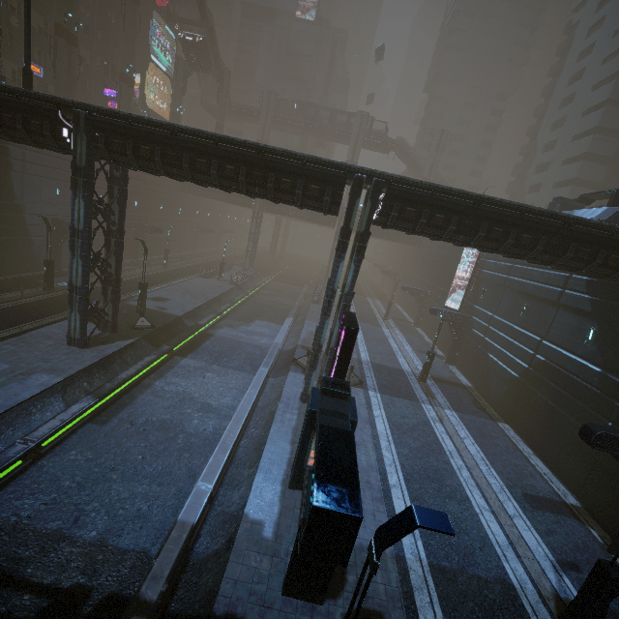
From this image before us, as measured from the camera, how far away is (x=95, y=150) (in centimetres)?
1465

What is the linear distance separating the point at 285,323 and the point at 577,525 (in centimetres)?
2393

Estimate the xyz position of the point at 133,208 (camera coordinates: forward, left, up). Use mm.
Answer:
(39562, 22439, 12920)

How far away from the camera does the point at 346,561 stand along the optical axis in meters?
6.79

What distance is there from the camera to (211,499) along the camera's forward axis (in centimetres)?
1148

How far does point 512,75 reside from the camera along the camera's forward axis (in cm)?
6291

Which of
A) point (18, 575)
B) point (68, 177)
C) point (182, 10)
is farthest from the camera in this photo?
point (182, 10)

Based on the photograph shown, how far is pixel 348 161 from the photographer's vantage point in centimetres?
5534

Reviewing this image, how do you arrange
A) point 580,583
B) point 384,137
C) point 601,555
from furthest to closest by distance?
point 384,137 → point 601,555 → point 580,583

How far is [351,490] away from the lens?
7.09m

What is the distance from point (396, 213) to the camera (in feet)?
45.8

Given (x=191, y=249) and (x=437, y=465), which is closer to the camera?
(x=437, y=465)

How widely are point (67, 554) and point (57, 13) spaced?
1716 inches

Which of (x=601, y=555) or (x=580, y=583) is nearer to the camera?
(x=580, y=583)

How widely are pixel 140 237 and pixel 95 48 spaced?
2577 cm

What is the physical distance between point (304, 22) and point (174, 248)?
54098 mm

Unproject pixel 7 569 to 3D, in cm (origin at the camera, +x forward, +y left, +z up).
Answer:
(824, 805, -692)

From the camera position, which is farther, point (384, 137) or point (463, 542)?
point (384, 137)

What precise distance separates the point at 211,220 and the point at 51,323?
4969cm

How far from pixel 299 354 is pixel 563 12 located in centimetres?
11188

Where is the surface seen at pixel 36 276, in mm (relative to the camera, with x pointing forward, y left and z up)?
(26984, 23822, 2909)

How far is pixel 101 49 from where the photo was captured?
1609 inches

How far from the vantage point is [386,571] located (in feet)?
30.6
